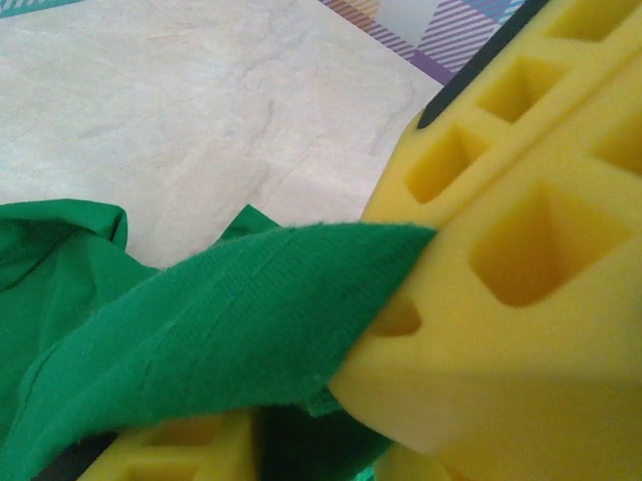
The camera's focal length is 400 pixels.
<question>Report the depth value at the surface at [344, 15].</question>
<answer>Around 66.0 cm</answer>
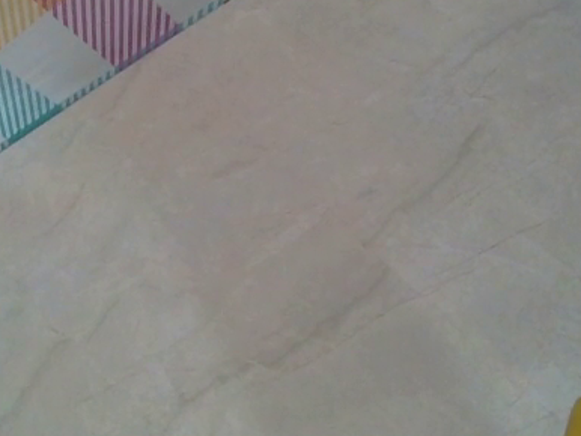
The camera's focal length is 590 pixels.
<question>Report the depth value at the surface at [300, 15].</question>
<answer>Around 46.3 cm</answer>
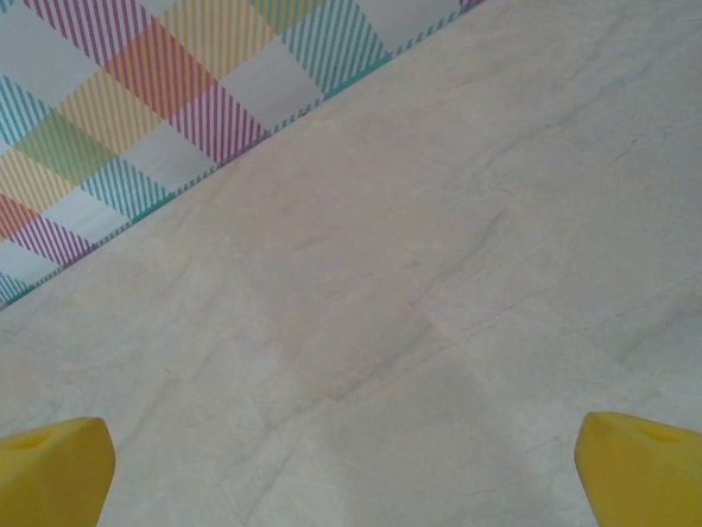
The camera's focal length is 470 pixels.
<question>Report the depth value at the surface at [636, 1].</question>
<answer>Around 36.3 cm</answer>
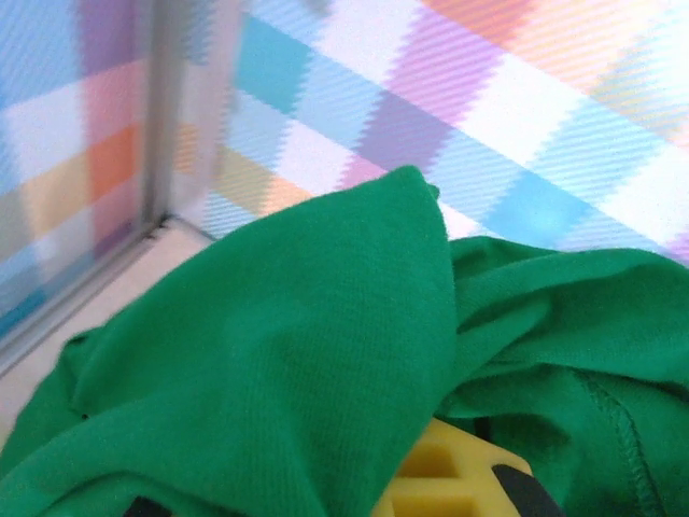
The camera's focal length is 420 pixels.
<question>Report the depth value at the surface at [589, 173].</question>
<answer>Around 43.1 cm</answer>
